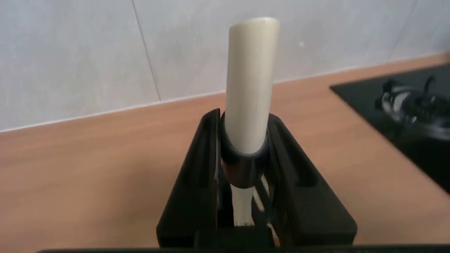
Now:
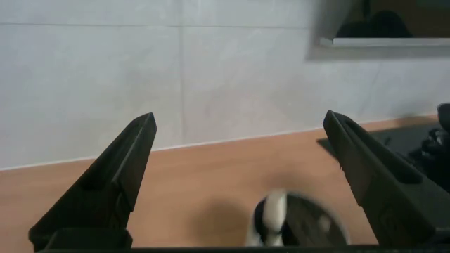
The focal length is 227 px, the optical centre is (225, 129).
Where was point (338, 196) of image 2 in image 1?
[351, 158]
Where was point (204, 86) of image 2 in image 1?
[169, 21]
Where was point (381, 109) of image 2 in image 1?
[423, 42]
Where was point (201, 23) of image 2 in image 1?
out of view
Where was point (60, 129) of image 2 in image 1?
[3, 92]
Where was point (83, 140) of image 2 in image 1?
[36, 103]
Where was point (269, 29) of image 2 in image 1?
out of view
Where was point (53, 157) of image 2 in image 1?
[8, 125]
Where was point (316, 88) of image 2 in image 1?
[329, 15]
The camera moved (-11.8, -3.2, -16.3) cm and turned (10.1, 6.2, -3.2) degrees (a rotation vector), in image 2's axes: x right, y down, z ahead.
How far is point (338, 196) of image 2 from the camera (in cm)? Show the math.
Same point in image 1: (351, 158)
Lens distortion: small
Without the rotation = (351, 158) rotated by (-10.1, -6.2, 3.2) degrees = (322, 204)
Disparity in x = 322 - 338 = -16 px
Pixels from centre = 322 - 225 = 97 px
Depth = (focal length · move right - pixels from centre · move ahead) / disparity = (227 · (-11.8) - 97 · (-16.3)) / (-16) = (-2678.6 - (-1581.1)) / (-16) = -1097.5 / (-16) = 68.6 cm
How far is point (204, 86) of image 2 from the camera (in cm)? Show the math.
Same point in image 1: (169, 21)
Lens distortion: small
Without the rotation = (169, 21) rotated by (-10.1, -6.2, 3.2) degrees = (152, 61)
Disparity in x = 152 - 204 = -52 px
Pixels from centre = 152 - 225 = -73 px
Depth = (focal length · move right - pixels from centre · move ahead) / disparity = (227 · (-11.8) - (-73) · (-16.3)) / (-52) = (-2678.6 - 1189.9) / (-52) = -3868.5 / (-52) = 74.4 cm
